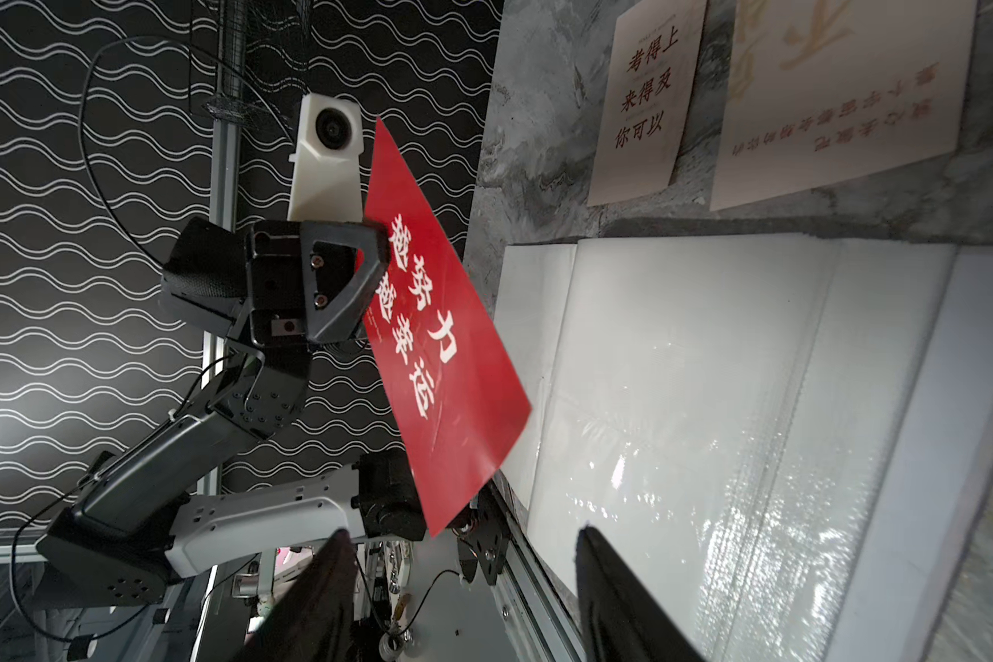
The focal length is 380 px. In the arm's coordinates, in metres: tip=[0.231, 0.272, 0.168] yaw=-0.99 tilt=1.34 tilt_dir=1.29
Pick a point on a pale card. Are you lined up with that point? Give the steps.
Pale card: at (657, 34)
Spot straight below the gripper: (865, 536)
Offset right in the image ≈ -0.029 m
Offset up in the image ≈ 0.302 m
Image right, in the arm's axes = (cos(yaw), sin(yaw)) = (cos(-0.99), sin(-0.99)) = (0.549, -0.836)
Image up, in the arm's axes = (-sin(yaw), cos(yaw)) = (0.836, 0.549)
Move = offset right × image right + offset up × image up = -0.029 × (0.549, -0.836) + 0.302 × (0.836, 0.549) = (0.237, 0.190) m
Target = tip + move = (0.231, 0.272) + (0.237, 0.190) = (0.468, 0.462) m
Distance to move = √(0.237² + 0.190²) = 0.304 m
Lined up (within 0.02 m)? 0.304 ≥ 0.02, so no
